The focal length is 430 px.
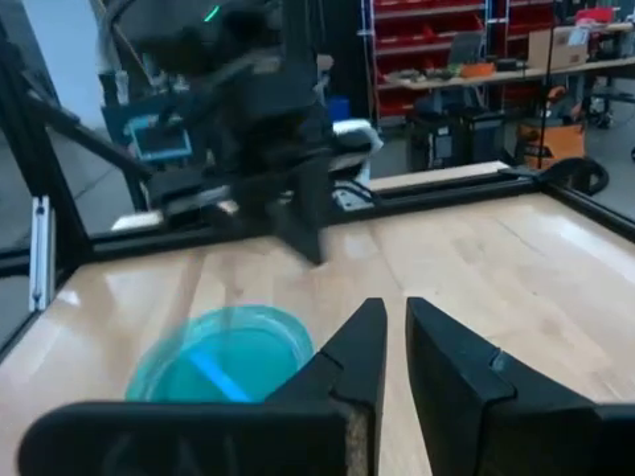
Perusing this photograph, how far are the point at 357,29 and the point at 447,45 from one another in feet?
2.559

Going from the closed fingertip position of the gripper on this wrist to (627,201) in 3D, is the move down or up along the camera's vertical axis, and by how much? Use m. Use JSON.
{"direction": "up", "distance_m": 0.239}

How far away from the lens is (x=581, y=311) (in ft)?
1.280

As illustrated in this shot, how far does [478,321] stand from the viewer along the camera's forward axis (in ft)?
1.308

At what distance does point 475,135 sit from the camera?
2.732m

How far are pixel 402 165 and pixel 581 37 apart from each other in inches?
55.33

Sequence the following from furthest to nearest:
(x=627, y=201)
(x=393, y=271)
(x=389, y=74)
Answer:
(x=389, y=74) → (x=627, y=201) → (x=393, y=271)

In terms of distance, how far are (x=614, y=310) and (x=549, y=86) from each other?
2.899 m

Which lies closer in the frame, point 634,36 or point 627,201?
point 627,201

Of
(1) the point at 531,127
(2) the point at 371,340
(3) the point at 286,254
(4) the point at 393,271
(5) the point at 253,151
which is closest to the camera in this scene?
(2) the point at 371,340

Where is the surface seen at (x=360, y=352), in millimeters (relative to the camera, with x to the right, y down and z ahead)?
(8, 20, 73)

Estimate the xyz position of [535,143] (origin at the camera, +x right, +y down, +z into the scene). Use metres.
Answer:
(1.425, -0.619, 2.678)

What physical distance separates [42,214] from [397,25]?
3.573m

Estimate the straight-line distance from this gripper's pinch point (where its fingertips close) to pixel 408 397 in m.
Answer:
0.252

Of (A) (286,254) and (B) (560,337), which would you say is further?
(A) (286,254)

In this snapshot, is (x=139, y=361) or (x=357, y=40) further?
(x=357, y=40)

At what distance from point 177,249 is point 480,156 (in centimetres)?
259.1

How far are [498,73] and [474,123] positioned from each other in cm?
39.6

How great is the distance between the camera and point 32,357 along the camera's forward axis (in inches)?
17.53

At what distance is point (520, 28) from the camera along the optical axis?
3618mm

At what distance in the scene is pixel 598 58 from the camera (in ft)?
9.570

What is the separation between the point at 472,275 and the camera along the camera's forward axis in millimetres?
472

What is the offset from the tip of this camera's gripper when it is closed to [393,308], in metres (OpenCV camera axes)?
(0.060, 0.054, 0.330)

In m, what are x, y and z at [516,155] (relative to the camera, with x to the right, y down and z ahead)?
(1.354, -0.562, 2.793)

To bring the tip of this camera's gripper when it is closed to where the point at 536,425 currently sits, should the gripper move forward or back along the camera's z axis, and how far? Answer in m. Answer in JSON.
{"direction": "back", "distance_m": 0.065}

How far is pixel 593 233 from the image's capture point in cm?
52.1

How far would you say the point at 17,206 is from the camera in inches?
135.41
